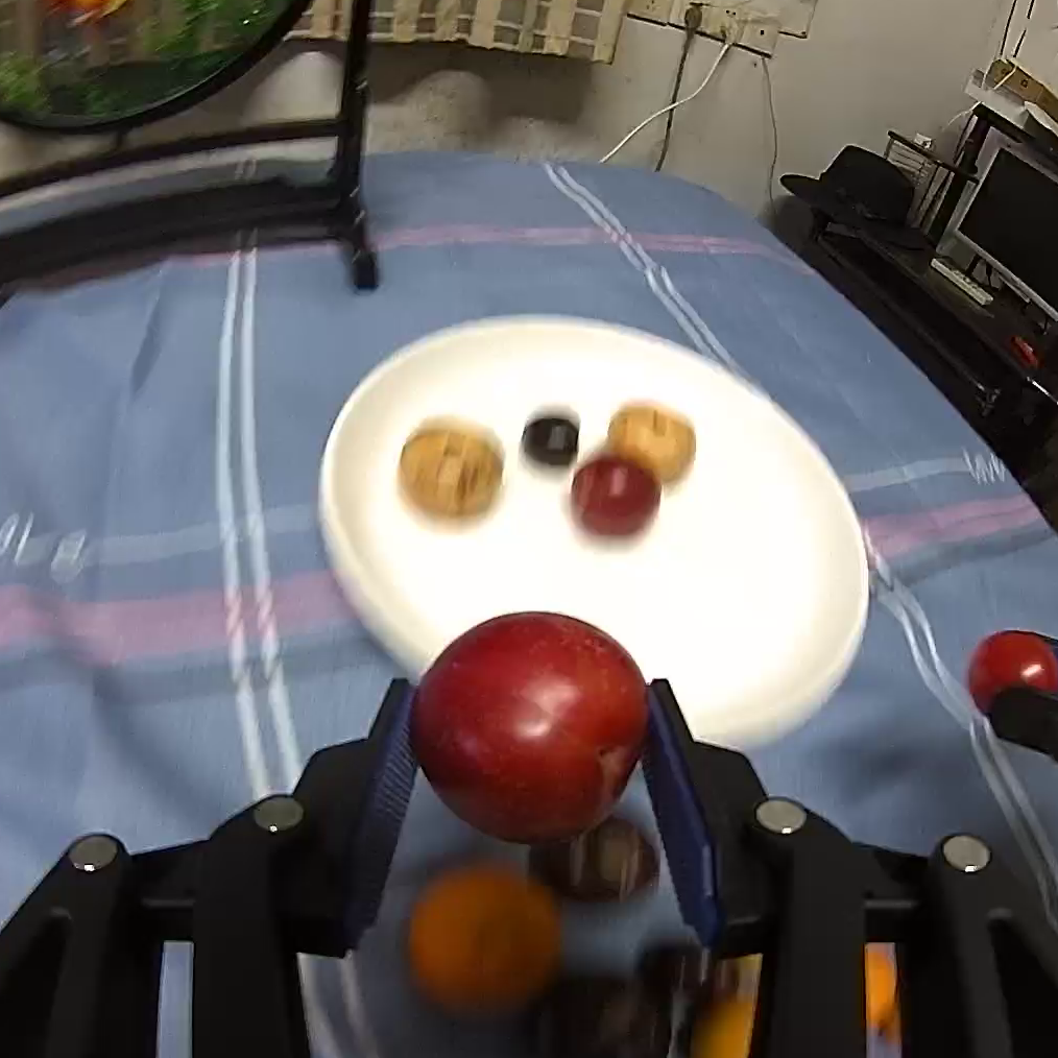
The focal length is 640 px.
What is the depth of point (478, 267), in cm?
44.4
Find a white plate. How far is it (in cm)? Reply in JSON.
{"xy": [738, 599], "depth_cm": 28.7}
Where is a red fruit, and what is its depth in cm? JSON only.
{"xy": [529, 717], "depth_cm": 9.7}
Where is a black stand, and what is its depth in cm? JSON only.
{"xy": [327, 209], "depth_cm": 41.8}
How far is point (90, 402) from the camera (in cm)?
29.5
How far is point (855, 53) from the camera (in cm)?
97.7
